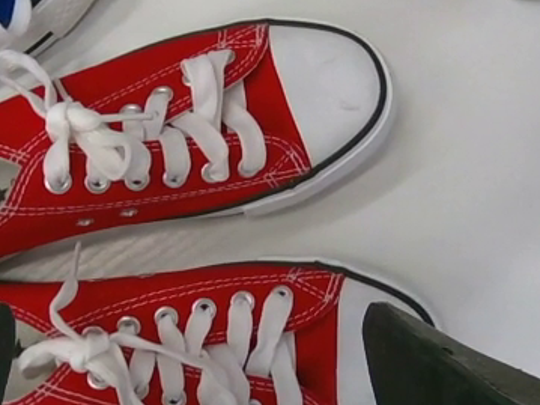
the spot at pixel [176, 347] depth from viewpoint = 9.1 inches
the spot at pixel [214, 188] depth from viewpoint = 9.7 inches
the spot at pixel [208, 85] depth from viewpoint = 9.6 inches
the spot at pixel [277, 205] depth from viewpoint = 10.8 inches
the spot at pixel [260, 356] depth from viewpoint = 9.3 inches
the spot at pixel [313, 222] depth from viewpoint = 11.6 inches
